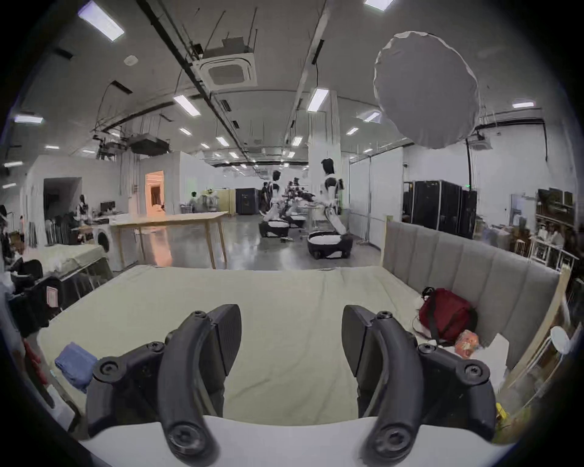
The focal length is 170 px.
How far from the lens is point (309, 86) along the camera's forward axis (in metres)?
4.698

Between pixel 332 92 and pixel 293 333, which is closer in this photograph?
pixel 293 333

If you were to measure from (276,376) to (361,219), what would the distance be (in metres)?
3.663

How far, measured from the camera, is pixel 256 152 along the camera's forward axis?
26.604ft

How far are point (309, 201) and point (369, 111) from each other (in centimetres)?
681.9

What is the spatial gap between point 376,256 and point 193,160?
8017 millimetres

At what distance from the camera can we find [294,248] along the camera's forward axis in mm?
3179

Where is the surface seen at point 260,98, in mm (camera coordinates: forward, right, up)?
(5421, -1247, 5383)

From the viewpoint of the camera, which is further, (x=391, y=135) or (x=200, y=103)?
(x=391, y=135)

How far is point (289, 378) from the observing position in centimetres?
37.3

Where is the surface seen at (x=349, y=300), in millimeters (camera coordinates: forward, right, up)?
(768, 276, -324)

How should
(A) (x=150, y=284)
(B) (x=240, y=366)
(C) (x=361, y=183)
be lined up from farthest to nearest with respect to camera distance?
(C) (x=361, y=183) → (A) (x=150, y=284) → (B) (x=240, y=366)

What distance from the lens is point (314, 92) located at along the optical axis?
305.9 centimetres

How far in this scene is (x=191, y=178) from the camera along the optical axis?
657.3 centimetres

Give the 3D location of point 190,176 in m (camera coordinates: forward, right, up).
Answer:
(6.535, -4.486, 2.532)

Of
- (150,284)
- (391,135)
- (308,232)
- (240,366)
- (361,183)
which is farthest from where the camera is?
(391,135)

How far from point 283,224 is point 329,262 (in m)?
1.793

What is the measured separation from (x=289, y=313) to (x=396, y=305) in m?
0.509

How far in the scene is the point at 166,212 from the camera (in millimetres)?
5988

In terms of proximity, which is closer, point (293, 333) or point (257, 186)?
point (293, 333)

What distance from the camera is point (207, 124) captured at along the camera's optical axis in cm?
659.8

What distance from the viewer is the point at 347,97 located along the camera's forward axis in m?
5.216

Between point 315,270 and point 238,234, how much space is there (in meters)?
3.623
